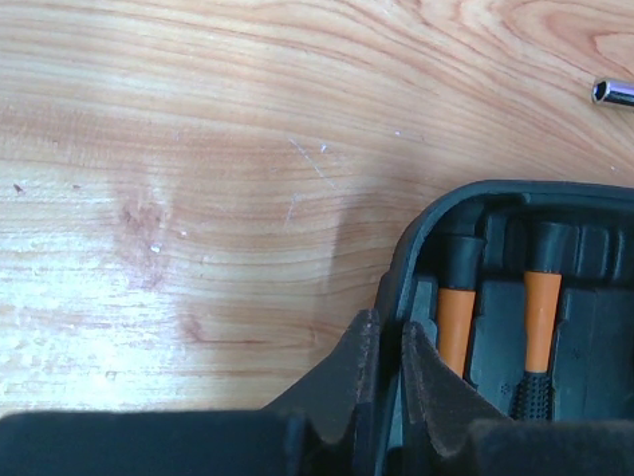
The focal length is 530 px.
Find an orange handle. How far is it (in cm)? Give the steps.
Location: (540, 286)
Edges: (542, 272), (542, 372)
Apparent size = 372 - 272 = 100 px
True size ≈ 3.1 cm
Distance = focal length × true size / apparent size = 530 × 3.1 / 100 = 16.4 cm
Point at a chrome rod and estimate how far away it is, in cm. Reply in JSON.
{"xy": [621, 93], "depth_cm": 19.1}
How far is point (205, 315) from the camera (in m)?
0.158
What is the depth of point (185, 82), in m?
0.153
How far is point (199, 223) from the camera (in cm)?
15.6
